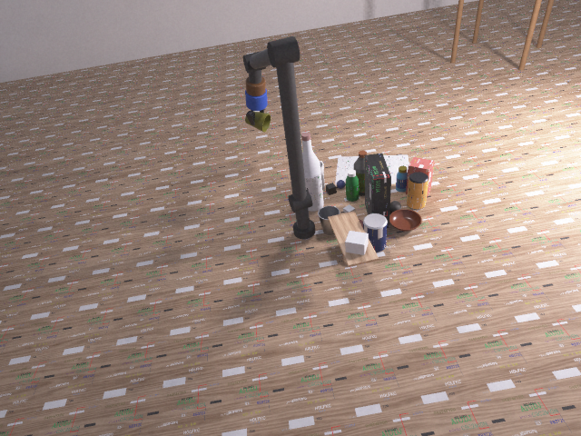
Input: Has the can seen at (x=417, y=190) got more than 61 cm of space between it and the camera? Return JSON.
Output: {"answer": true}
Input: Roughly how far is the surface at (x=128, y=299) from the cup seen at (x=260, y=121) in the actual scene? In cm, please. Return JSON.
Output: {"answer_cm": 79}
Input: Looking at this photo, what's the depth of the surface at (x=398, y=210)? In cm, please. Return JSON.
Output: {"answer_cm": 136}
Input: Distance from the bowl seen at (x=405, y=220) to the can seen at (x=417, y=190)? In cm, please. Return JSON.
Output: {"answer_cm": 11}
